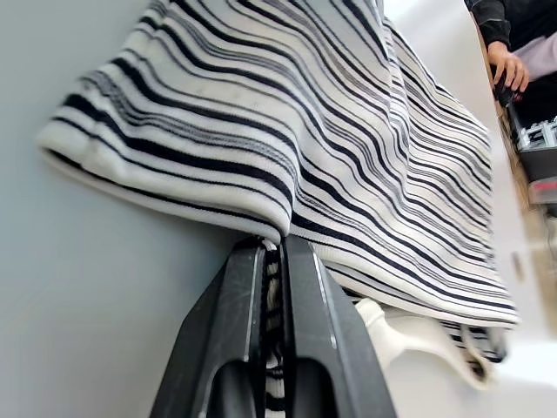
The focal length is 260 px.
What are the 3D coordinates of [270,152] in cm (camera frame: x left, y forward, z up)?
(0.2, 8.4, 2.3)

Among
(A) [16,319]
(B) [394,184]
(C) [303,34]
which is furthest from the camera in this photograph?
(B) [394,184]

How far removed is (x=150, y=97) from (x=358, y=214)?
94 millimetres

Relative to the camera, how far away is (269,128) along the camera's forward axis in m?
0.087

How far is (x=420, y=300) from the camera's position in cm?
13.5

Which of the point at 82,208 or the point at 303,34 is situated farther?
the point at 303,34

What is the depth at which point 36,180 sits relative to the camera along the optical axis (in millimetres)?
70

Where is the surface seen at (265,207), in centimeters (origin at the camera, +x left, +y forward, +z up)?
(0.3, 7.9, 0.5)

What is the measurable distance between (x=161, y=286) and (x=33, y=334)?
3.2 cm

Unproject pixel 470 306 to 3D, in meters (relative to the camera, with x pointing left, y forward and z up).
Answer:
(-0.118, 0.161, -0.049)

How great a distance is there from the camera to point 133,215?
0.079m

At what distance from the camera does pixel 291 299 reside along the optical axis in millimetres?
63

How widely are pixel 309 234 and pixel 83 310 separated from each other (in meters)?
0.076

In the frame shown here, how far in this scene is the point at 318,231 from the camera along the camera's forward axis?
107 mm

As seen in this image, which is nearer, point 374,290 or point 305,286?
point 305,286

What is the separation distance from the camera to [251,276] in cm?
6.8

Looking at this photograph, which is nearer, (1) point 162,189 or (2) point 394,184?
(1) point 162,189

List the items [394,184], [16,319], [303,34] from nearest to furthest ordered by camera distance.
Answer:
1. [16,319]
2. [303,34]
3. [394,184]

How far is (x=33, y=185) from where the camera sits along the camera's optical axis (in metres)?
0.070

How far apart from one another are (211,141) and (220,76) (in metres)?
0.026

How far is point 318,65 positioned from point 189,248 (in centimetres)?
9.3

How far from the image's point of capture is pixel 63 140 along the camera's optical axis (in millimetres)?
71

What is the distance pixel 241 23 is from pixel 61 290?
105 millimetres
